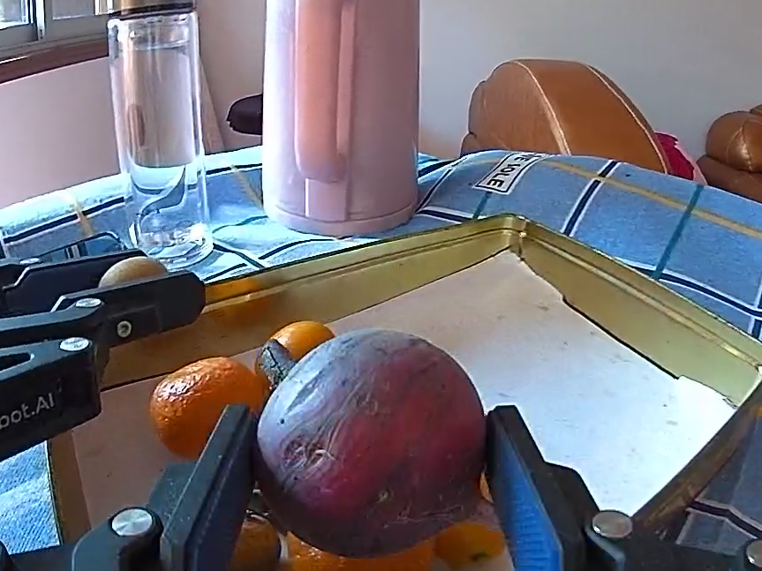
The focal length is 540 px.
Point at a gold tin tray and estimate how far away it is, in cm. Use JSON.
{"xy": [687, 341], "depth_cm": 24.5}
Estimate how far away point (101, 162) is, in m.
1.59
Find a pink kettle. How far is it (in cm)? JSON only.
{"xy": [343, 14], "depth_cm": 31.8}
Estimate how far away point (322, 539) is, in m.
0.10
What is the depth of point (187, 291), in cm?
17.2
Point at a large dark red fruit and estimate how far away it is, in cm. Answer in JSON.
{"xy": [368, 461], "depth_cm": 9.4}
